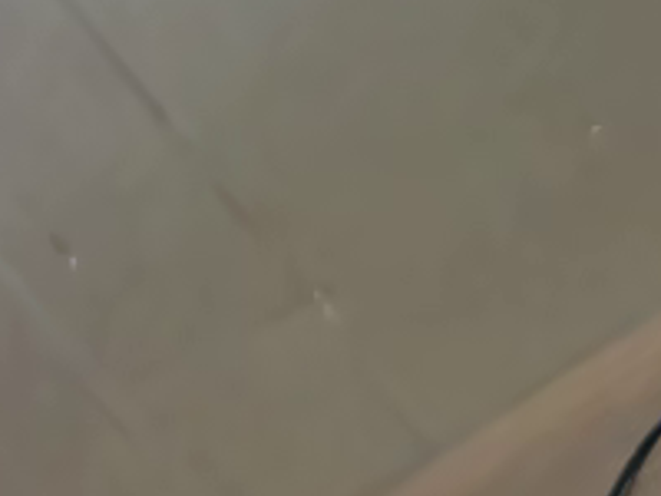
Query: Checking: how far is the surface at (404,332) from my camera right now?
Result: 25.3 inches
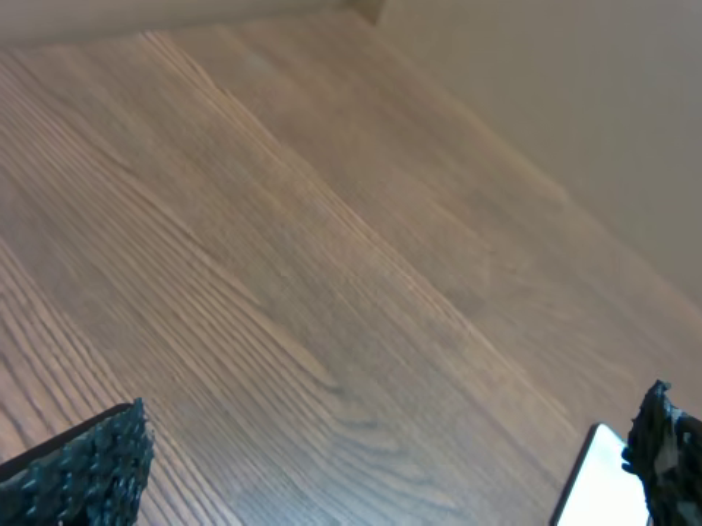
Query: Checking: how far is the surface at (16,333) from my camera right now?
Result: 12.9 inches
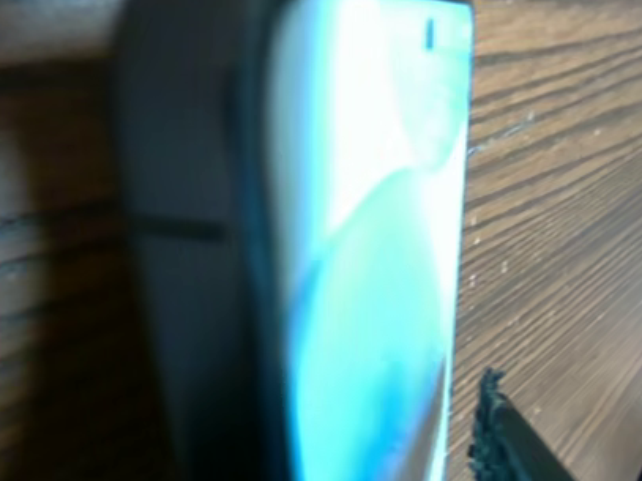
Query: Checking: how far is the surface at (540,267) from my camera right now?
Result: 5.4 inches
